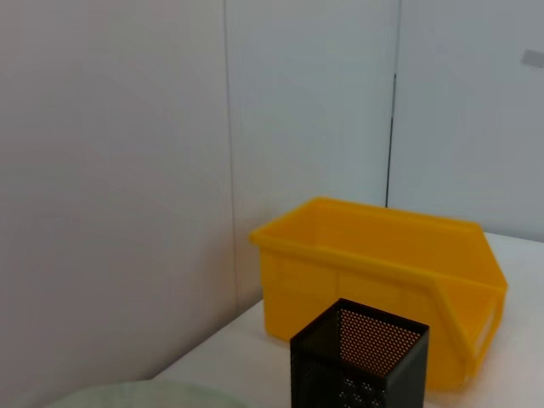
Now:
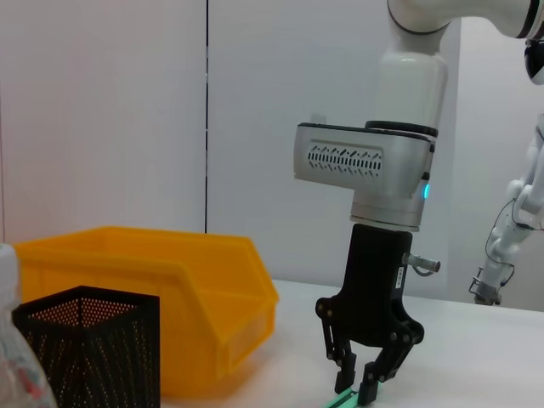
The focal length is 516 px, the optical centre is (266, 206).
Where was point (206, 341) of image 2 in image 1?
[455, 350]
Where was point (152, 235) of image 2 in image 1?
[366, 211]
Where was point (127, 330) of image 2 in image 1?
[409, 367]
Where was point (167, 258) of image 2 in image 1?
[381, 236]
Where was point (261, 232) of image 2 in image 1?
[449, 179]
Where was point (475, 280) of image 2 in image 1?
out of view
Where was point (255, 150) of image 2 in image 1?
[448, 91]
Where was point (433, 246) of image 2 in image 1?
out of view
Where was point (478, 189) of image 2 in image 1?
out of view
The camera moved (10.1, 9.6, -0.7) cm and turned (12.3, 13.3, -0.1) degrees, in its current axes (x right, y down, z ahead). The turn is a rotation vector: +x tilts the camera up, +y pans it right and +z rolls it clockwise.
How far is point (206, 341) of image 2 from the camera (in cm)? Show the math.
In image 1: (455, 350)
Lens distortion: small
Corrected for the turn = (455, 350) rotated by (-12.3, -13.3, 0.1) degrees = (337, 467)
Parallax in x = 337 - 206 = 131 px
Pixels from centre = 337 - 266 = 71 px
Depth = (focal length * move right - pixels from centre * move ahead) / parallax = (516 * 10.1 - 71 * (-0.7)) / 131 = (5211.6 - (-49.7)) / 131 = 5261.3 / 131 = 40.2 cm
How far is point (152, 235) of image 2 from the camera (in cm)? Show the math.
In image 1: (366, 211)
Lens distortion: small
Corrected for the turn = (366, 211) rotated by (-12.3, -13.3, 0.1) degrees = (245, 323)
Parallax in x = 245 - 152 = 93 px
Pixels from centre = 245 - 266 = -21 px
Depth = (focal length * move right - pixels from centre * move ahead) / parallax = (516 * 10.1 - (-21) * (-0.7)) / 93 = (5211.6 - 14.7) / 93 = 5196.9 / 93 = 55.9 cm
